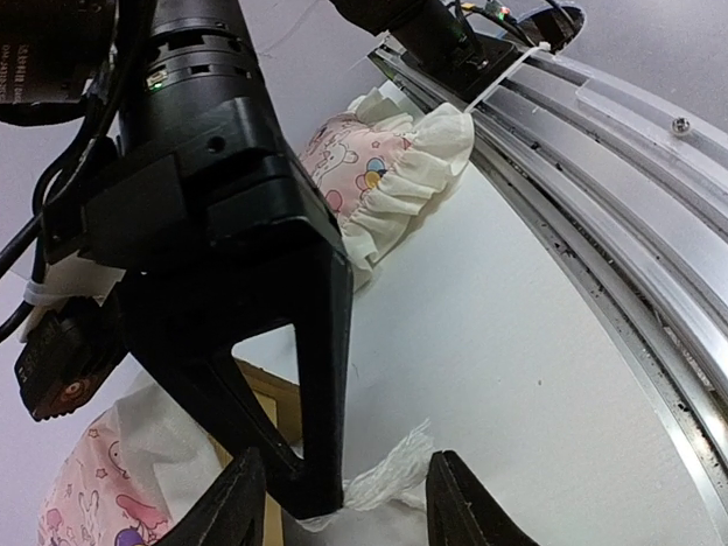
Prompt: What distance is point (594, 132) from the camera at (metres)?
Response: It's about 0.200 m away.

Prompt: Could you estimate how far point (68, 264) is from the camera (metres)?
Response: 0.105 m from the camera.

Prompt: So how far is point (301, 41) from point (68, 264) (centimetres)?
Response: 50.6 cm

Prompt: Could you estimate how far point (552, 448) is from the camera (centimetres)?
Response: The depth is 15.3 cm.

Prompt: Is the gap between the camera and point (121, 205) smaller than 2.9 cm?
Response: No.

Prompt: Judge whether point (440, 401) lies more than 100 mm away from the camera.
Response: Yes.

